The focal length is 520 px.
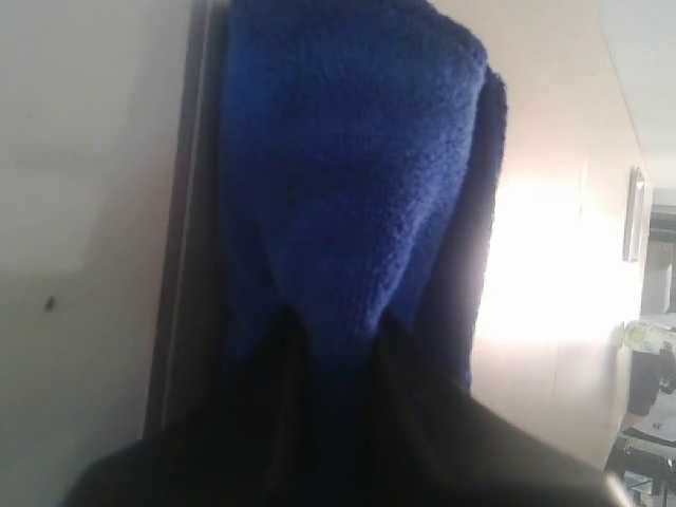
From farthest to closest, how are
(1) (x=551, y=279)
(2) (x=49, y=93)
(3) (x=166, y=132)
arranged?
(1) (x=551, y=279)
(3) (x=166, y=132)
(2) (x=49, y=93)

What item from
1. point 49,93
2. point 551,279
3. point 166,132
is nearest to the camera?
point 49,93

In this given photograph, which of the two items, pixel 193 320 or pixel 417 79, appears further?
pixel 193 320

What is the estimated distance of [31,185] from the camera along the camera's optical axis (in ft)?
0.311

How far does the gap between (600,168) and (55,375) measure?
689 mm

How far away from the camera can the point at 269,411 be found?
7.2 cm

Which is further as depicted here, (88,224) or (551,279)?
(551,279)

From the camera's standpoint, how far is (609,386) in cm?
95.6

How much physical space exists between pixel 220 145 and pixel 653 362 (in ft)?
4.446

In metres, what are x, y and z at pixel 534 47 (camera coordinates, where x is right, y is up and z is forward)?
(0.139, 0.128, 0.367)

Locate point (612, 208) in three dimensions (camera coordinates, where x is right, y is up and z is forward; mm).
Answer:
(417, 32, 793)

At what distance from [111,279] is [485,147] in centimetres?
9.0

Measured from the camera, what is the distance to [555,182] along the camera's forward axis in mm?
456

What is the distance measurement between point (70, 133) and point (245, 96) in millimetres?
35

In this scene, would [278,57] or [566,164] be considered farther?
[566,164]

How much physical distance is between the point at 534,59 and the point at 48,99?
0.349 metres

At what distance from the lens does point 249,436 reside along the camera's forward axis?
2.52 inches

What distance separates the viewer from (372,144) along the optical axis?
0.105 metres

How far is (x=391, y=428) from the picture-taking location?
0.078 meters

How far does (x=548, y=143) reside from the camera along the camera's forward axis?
16.77 inches

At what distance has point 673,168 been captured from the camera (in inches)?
47.12

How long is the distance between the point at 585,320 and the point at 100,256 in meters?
0.670

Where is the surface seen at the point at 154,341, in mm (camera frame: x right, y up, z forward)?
(-41, -25, 119)
